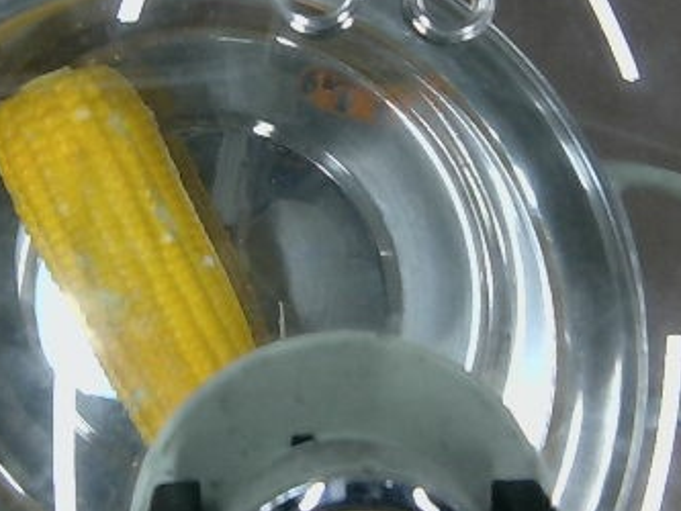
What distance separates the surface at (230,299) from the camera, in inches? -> 11.4
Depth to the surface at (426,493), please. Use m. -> 0.138
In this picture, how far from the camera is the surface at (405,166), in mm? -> 276
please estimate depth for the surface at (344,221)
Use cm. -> 29.4
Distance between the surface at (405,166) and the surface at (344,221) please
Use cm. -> 2.9
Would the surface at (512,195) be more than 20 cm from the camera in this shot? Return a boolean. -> True
